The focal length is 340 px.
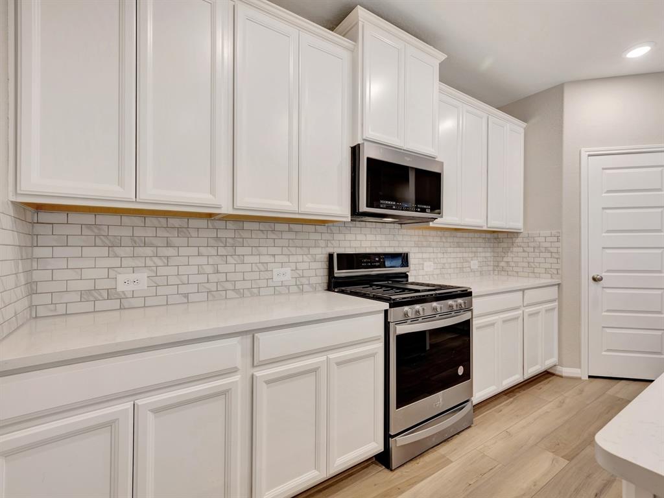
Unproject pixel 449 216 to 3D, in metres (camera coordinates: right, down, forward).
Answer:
(0.94, -0.26, 2.71)

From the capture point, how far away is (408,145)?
2.27 m

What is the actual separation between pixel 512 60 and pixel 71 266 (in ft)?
11.1

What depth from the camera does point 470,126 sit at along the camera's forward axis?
9.45 ft

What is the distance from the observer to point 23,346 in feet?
3.52

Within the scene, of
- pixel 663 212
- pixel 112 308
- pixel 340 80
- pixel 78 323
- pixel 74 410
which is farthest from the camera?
pixel 663 212

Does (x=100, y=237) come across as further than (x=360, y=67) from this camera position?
No

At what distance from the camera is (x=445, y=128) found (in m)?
2.68

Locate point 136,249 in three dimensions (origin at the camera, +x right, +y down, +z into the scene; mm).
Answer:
(-999, 2, 1727)

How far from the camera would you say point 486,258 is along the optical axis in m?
3.68

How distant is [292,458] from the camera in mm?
1540

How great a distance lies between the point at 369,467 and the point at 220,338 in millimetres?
1206

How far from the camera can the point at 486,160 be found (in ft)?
9.93

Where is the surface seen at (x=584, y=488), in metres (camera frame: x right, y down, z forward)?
(1.30, 1.23, 1.74)

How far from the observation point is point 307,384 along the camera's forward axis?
1.57 metres

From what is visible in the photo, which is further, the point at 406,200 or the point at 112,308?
the point at 406,200

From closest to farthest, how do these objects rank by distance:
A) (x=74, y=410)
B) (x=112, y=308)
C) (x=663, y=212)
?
(x=74, y=410)
(x=112, y=308)
(x=663, y=212)

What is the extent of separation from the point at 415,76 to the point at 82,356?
93.7 inches

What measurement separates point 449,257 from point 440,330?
4.38 ft

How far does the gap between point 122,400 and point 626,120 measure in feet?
13.8

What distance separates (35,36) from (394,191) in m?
1.81

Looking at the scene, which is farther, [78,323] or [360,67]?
[360,67]

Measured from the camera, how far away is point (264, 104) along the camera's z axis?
1.77 meters
